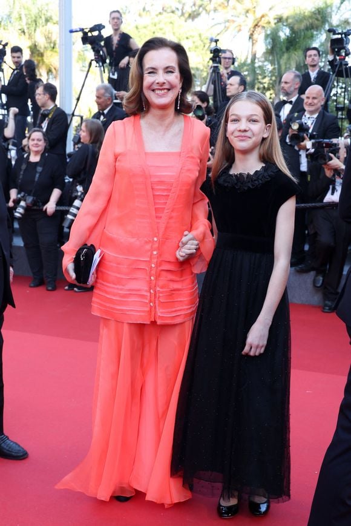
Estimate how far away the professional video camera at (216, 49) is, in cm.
801.6
